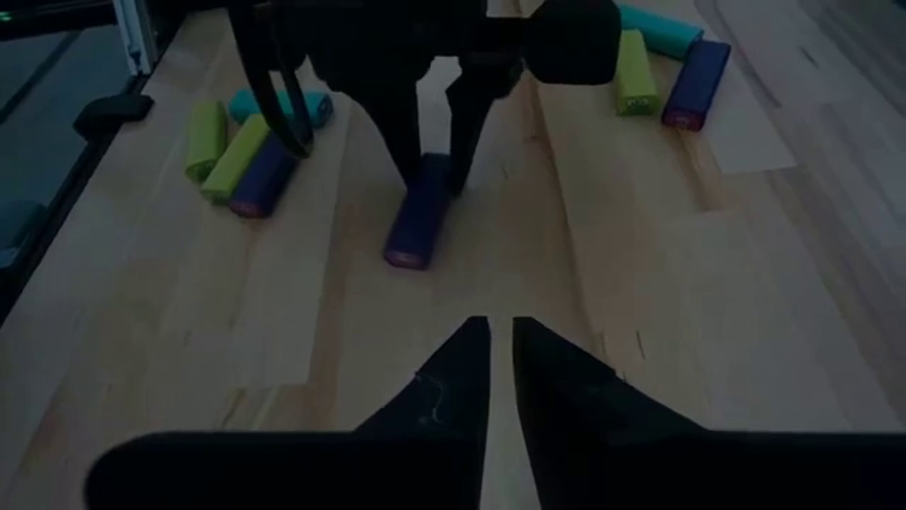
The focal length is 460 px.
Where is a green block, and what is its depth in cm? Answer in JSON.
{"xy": [208, 114], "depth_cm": 33.5}
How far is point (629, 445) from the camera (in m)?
0.052
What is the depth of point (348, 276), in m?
0.252
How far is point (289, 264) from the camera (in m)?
0.262
